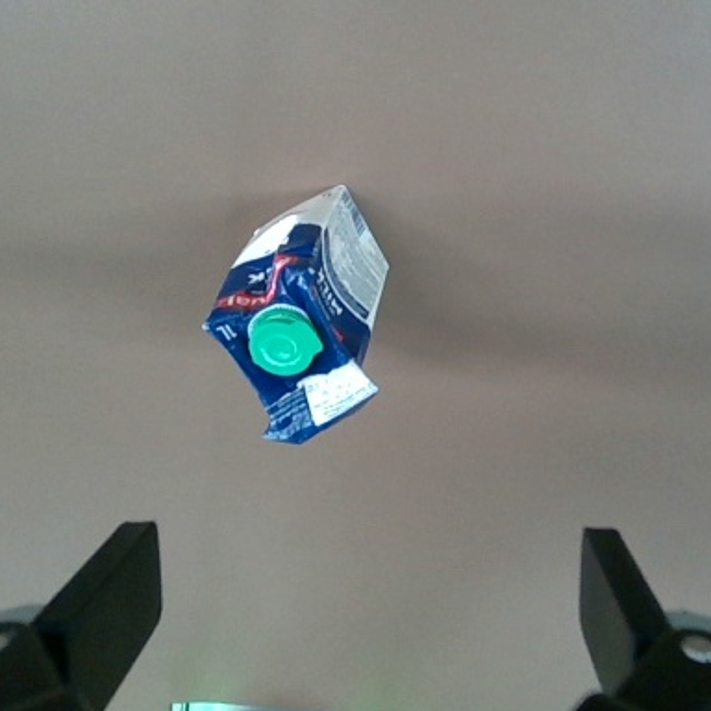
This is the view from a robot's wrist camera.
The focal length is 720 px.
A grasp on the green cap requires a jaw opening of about three centimetres.
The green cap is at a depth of thirty-five centimetres.
